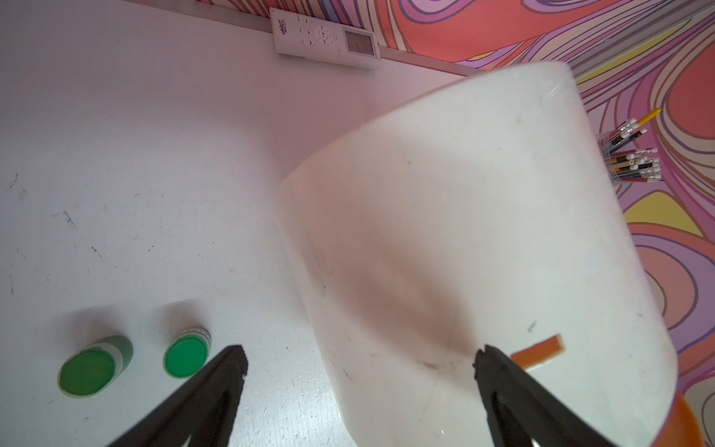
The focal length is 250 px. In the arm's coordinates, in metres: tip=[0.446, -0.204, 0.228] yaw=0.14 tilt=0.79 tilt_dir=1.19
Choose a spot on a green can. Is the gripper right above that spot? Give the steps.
Green can: pixel (90, 370)
Spot straight below the gripper: (274, 303)
Error right in the picture: about -0.136 m
Error up in the picture: about -0.035 m
Picture right, in the arm's axes = (cos(yaw), sin(yaw)) = (cos(0.14), sin(0.14)) = (0.990, 0.140)
Picture up, in the arm's axes = (-sin(yaw), cos(yaw)) = (-0.140, 0.990)
Move = error right * picture right + error up * picture up = -0.136 * (0.990, 0.140) + (-0.035) * (-0.140, 0.990) = (-0.130, -0.054) m
Goal = tip + move = (0.446, -0.204) + (-0.130, -0.054) = (0.316, -0.258) m
Length of the move = sqrt((-0.130)^2 + (-0.054)^2) = 0.141 m
Lined up (within 0.02 m)? 0.141 >= 0.02, so no
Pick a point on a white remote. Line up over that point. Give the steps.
White remote: pixel (316, 39)
Spot straight below the gripper: (274, 303)
Error right in the picture: about 0.031 m
Error up in the picture: about 0.314 m
Picture right, in the arm's axes = (cos(yaw), sin(yaw)) = (cos(0.14), sin(0.14)) = (0.990, 0.140)
Picture up, in the arm's axes = (-sin(yaw), cos(yaw)) = (-0.140, 0.990)
Move = error right * picture right + error up * picture up = 0.031 * (0.990, 0.140) + 0.314 * (-0.140, 0.990) = (-0.013, 0.315) m
Goal = tip + move = (0.446, -0.204) + (-0.013, 0.315) = (0.433, 0.111) m
Length of the move = sqrt((-0.013)^2 + 0.315^2) = 0.315 m
Lined up to begin with (within 0.02 m)? 0.315 >= 0.02, so no
